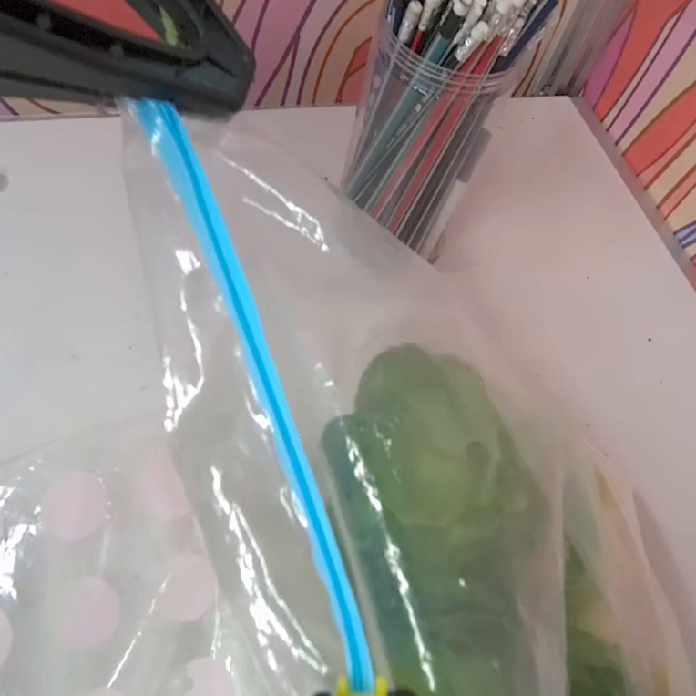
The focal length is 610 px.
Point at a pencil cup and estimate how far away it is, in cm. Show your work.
Pixel: (417, 138)
Endpoints: (360, 111), (471, 162)
Size in the image = √((471 − 360)² + (162 − 111)²) = 122 px
True size ≈ 7.5 cm
Distance from the camera = focal length × true size ÷ size in the image = 610 × 7.5 ÷ 122 = 37.5 cm
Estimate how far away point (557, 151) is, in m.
0.549
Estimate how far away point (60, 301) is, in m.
0.373
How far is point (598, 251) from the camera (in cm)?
49.6
